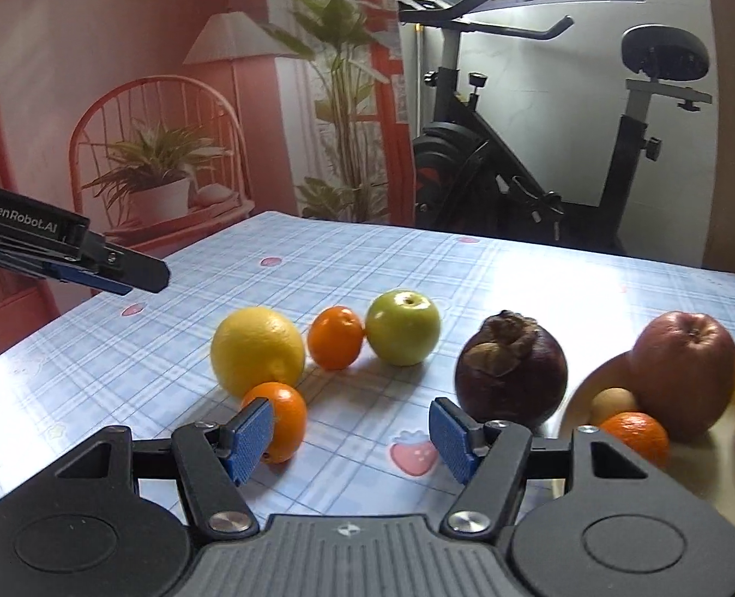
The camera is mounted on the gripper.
**Order the spot at pixel (215,207) and the spot at pixel (629,313) by distance to the camera: which is closest?**
The spot at pixel (629,313) is closest.

**Next: the spot at pixel (632,362) or the spot at pixel (66,336), which is closer to the camera?**
The spot at pixel (632,362) is closer to the camera.

**What's the camera's distance to the spot at pixel (521,116)?**
About 121.7 centimetres from the camera.

**distance from camera to the spot at pixel (252,33)?**
The depth is 78.7 centimetres.

**please estimate depth for the spot at pixel (290,196)**
99.9 centimetres.

**how far between the spot at pixel (66,336) and the spot at pixel (629,313)**
That's roughly 52.2 centimetres.

